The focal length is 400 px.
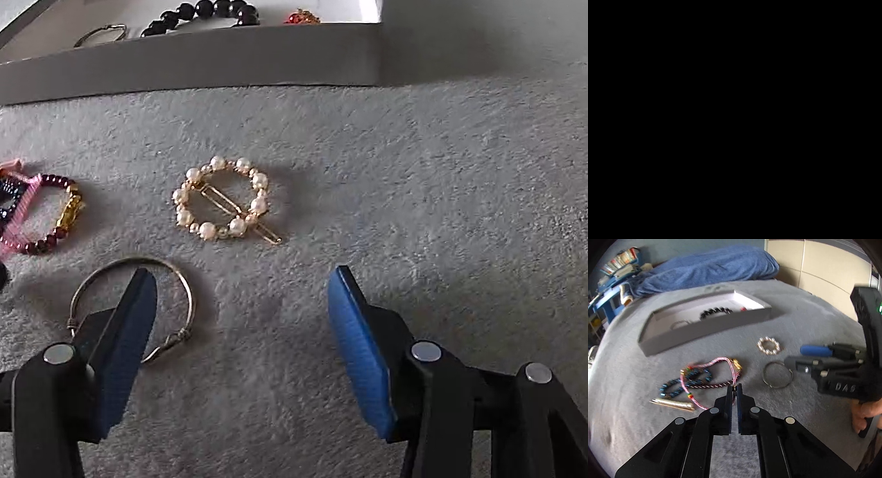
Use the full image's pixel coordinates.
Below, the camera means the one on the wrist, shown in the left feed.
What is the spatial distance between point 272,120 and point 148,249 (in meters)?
0.09

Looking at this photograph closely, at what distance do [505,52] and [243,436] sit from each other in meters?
0.25

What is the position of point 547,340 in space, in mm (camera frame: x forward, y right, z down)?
(115, 90, 39)

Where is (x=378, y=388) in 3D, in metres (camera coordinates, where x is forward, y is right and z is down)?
(0.078, 0.018, 0.032)

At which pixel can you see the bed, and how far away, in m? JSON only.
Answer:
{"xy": [533, 210], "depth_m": 0.144}

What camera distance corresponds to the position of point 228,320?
131 millimetres

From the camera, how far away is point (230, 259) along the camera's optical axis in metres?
0.14

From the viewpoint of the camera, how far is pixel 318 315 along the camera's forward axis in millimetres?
131

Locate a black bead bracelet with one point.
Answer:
(205, 14)

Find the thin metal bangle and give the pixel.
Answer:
(191,294)

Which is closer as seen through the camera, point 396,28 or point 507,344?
point 507,344

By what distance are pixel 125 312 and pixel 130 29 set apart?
0.864 ft

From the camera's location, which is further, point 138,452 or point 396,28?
point 396,28

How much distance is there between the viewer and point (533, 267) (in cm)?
13.1

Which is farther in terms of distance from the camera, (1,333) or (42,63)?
(42,63)

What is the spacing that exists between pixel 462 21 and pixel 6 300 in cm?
31.8

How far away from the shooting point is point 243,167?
0.526 feet

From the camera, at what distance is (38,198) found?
0.553 feet

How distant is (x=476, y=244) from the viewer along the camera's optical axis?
139mm

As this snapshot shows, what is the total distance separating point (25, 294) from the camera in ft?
0.45
